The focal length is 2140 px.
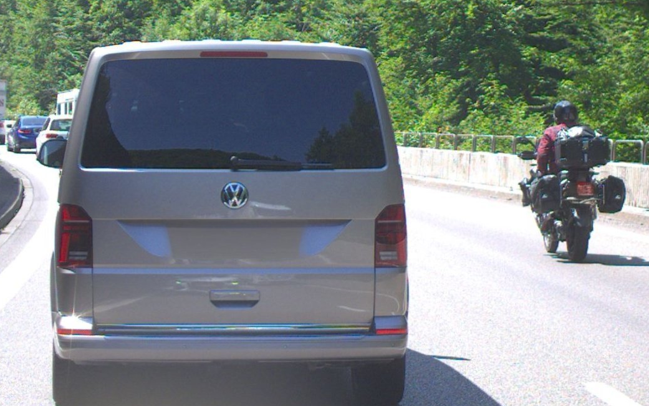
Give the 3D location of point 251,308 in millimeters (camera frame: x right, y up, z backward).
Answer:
(-351, -501, -10267)

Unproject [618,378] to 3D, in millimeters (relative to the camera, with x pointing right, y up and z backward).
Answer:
(1786, -1059, -13065)

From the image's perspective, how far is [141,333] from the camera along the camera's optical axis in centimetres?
1024

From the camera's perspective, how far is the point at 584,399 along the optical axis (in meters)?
12.2

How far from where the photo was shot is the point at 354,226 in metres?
10.3

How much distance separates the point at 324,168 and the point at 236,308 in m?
0.79

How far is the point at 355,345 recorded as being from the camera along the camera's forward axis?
407 inches

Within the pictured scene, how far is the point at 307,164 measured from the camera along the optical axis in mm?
10325

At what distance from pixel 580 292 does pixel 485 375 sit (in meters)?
6.66

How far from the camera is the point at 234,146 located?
10341 mm

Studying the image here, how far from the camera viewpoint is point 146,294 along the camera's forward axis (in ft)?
33.7

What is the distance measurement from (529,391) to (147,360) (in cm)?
308

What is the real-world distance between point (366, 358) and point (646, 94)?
45.4m

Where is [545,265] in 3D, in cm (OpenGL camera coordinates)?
(240, -68, -2330)

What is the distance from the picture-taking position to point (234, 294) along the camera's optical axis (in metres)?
10.3

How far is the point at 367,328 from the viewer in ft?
33.8
